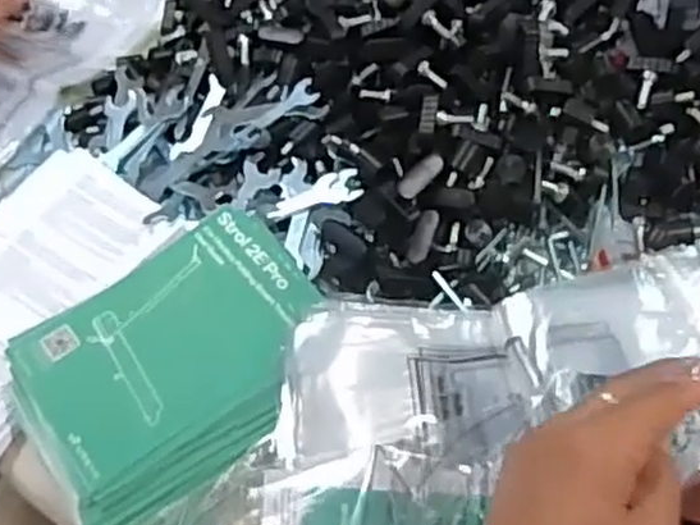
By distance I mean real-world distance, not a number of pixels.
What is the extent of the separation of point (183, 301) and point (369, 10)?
267 mm

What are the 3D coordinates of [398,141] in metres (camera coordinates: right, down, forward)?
(0.035, -0.088, 0.636)

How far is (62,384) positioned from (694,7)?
20.39 inches

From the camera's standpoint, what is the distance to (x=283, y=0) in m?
0.729

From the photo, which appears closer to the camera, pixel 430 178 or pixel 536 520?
pixel 536 520

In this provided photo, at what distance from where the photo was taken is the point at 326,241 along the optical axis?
24.35 inches

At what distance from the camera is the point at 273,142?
2.192 ft

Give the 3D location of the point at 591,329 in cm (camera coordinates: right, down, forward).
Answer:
(14.5, 4.0, 53.2)

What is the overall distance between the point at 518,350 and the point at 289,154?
24.8 cm

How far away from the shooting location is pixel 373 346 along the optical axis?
1.744 ft

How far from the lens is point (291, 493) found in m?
0.495

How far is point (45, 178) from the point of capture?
69.4cm

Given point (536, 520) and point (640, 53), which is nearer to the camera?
point (536, 520)

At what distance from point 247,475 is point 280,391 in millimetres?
52

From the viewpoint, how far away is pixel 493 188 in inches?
23.10

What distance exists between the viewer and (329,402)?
516 millimetres

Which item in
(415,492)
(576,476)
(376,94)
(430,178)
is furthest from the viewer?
(376,94)

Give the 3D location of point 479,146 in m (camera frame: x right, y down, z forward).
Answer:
(0.089, -0.080, 0.608)

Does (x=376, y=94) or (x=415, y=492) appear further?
(x=376, y=94)

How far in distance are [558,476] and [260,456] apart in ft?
0.679

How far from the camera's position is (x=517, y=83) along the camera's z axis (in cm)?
62.9

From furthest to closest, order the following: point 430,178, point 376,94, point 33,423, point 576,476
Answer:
point 376,94, point 430,178, point 33,423, point 576,476

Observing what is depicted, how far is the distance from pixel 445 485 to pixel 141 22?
0.541 meters
